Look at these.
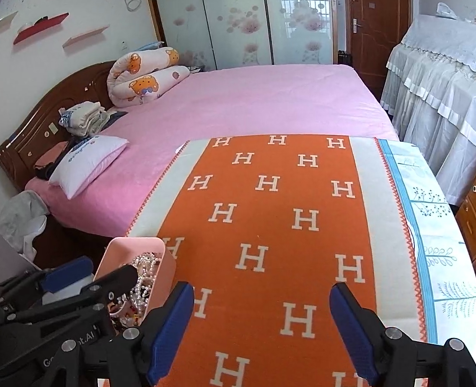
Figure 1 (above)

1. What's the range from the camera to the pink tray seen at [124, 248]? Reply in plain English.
I'd say 37.2 cm.
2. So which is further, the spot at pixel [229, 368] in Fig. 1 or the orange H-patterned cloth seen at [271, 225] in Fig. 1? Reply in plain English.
I think the orange H-patterned cloth seen at [271, 225] in Fig. 1.
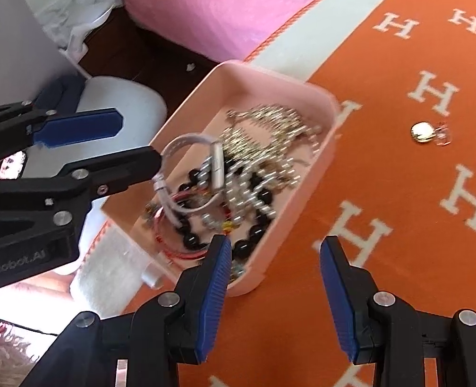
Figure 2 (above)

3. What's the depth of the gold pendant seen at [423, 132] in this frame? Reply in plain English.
It's roughly 20.1 cm from the lens.
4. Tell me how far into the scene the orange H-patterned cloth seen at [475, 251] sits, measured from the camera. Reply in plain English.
The depth is 15.7 cm.
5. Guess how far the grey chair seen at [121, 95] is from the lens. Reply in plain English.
Estimated at 59.6 cm.
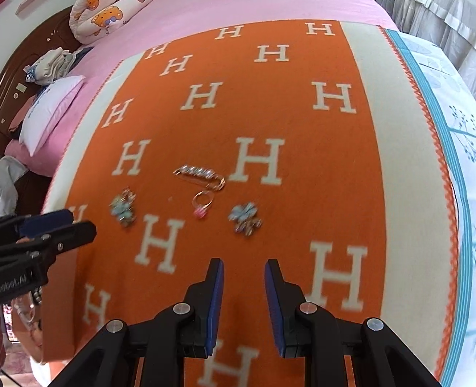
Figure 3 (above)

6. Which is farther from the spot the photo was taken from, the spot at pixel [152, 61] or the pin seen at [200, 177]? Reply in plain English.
Probably the spot at pixel [152, 61].
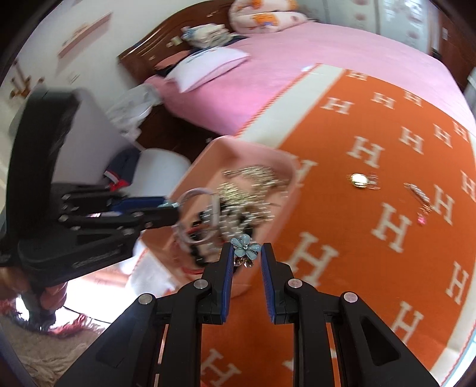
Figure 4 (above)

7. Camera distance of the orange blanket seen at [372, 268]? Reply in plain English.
About 14.9 cm.
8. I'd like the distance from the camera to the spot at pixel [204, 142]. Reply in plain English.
I'd say 126.9 cm.
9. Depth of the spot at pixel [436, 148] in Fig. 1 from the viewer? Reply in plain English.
Around 108.1 cm.
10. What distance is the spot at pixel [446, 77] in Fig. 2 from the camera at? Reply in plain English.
That's 21.1 cm.
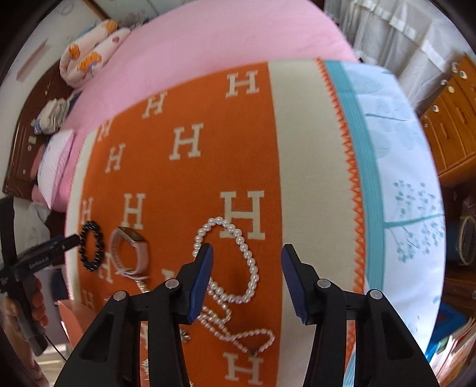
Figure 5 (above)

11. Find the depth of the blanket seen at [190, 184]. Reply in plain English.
Looks like 19.1 cm.
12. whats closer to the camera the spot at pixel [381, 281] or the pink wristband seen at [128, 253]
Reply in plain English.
The spot at pixel [381, 281] is in front.
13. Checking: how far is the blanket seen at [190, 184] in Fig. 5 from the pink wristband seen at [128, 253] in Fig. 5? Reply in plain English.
Roughly 12.9 cm in a straight line.
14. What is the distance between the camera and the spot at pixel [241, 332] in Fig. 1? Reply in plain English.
26.4 cm from the camera.
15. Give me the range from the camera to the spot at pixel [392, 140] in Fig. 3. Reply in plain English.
I'd estimate 16.0 cm.
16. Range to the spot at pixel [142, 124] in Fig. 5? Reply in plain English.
Looks like 24.2 cm.
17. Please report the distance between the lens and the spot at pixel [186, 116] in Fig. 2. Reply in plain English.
Its depth is about 22.3 cm.
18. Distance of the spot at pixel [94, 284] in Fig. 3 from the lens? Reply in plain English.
Roughly 16.5 cm from the viewpoint.
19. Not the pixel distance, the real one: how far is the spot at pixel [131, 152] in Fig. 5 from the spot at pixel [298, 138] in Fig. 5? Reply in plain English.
Around 24.3 cm, point to point.
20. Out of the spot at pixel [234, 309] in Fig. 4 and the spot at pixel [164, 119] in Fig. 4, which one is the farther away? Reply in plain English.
It's the spot at pixel [164, 119] in Fig. 4.
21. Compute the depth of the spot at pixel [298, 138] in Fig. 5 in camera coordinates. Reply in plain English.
That's 16.8 cm.
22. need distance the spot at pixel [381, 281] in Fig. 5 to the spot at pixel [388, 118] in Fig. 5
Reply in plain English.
It comes to 17.0 cm.
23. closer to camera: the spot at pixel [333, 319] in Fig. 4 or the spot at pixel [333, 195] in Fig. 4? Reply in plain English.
the spot at pixel [333, 319] in Fig. 4
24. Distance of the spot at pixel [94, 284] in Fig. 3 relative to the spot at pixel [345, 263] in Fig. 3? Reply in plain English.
I get 21.7 cm.
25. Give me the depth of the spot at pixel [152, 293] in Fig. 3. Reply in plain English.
15.2 cm from the camera.
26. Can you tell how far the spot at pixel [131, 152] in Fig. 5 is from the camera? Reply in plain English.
The spot at pixel [131, 152] in Fig. 5 sits about 23.6 cm away.
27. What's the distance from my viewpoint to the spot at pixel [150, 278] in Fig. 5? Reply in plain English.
The camera is 18.2 cm from the spot at pixel [150, 278] in Fig. 5.
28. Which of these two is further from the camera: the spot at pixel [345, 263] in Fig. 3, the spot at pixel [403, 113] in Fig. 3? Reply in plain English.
I'd go with the spot at pixel [403, 113] in Fig. 3.
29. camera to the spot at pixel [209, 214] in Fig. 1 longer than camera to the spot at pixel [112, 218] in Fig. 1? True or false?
False.
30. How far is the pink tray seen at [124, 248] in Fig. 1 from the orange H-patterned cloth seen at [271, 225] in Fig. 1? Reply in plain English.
Estimated: 26.1 cm.
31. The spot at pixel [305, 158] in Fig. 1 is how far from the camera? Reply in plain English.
About 52.2 cm from the camera.
